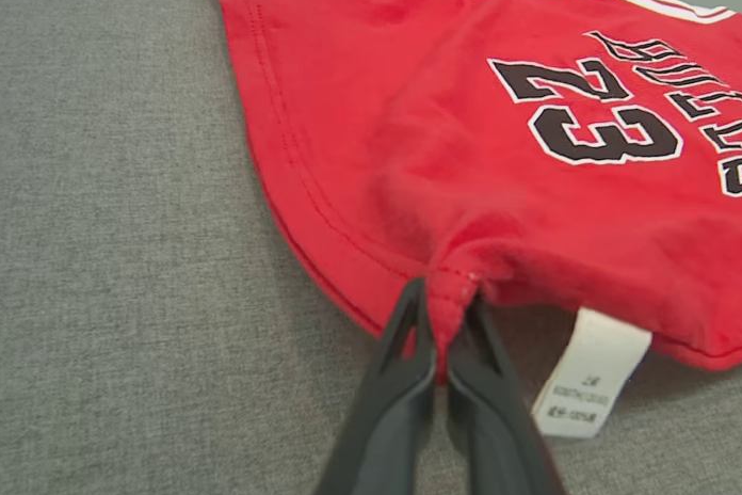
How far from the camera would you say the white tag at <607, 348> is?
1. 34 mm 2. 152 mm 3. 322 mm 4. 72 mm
2
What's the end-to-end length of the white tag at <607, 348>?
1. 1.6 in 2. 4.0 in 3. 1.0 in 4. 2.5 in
1
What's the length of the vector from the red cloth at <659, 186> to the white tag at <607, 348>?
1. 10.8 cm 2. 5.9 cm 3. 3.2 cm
1
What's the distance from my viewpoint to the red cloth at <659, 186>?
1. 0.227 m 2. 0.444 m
1
